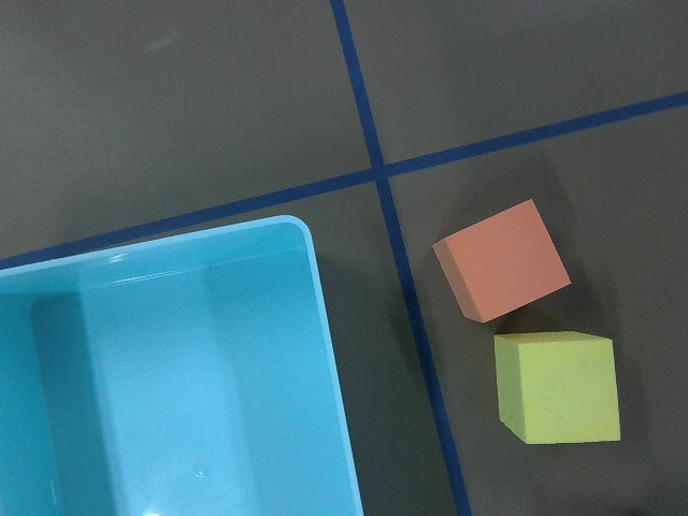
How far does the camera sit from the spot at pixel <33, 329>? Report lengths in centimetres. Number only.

38.3

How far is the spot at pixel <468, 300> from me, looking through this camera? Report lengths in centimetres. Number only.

33.8

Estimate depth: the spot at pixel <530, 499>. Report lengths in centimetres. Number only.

37.1

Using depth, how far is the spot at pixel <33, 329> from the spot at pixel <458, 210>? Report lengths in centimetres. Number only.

33.9

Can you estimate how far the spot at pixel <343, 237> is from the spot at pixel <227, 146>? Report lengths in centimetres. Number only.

11.5

